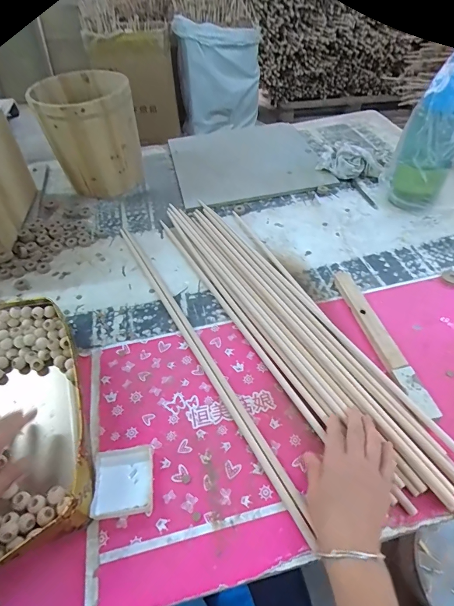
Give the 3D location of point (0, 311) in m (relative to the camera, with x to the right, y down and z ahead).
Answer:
(-0.376, 0.013, 0.577)

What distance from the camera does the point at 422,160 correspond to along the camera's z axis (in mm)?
682

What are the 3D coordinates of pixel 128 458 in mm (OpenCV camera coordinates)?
(-130, 204, 457)

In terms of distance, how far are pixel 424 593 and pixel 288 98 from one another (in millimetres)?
2537

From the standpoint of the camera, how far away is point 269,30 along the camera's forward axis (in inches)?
75.61

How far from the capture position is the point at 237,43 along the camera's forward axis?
6.185 ft

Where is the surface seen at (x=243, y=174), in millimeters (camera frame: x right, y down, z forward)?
(43, -336, 910)

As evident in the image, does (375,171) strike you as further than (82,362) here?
Yes

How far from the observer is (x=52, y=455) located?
18.31 inches

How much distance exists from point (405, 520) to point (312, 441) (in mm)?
131

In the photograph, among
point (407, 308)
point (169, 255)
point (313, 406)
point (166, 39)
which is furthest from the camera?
point (166, 39)

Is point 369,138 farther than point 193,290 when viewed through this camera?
Yes

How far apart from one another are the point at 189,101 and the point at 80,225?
5.497ft

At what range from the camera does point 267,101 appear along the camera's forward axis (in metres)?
2.475

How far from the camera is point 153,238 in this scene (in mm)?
772

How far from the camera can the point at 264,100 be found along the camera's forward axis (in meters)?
2.488

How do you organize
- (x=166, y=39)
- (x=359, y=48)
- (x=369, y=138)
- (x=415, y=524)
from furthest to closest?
1. (x=359, y=48)
2. (x=166, y=39)
3. (x=369, y=138)
4. (x=415, y=524)

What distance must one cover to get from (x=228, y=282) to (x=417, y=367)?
34.4 centimetres

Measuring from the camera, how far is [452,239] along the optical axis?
2.366 feet

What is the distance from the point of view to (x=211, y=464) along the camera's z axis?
457 mm

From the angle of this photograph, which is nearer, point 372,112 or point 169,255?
point 169,255

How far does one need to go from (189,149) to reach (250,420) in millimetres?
791

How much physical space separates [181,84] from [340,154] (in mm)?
1569
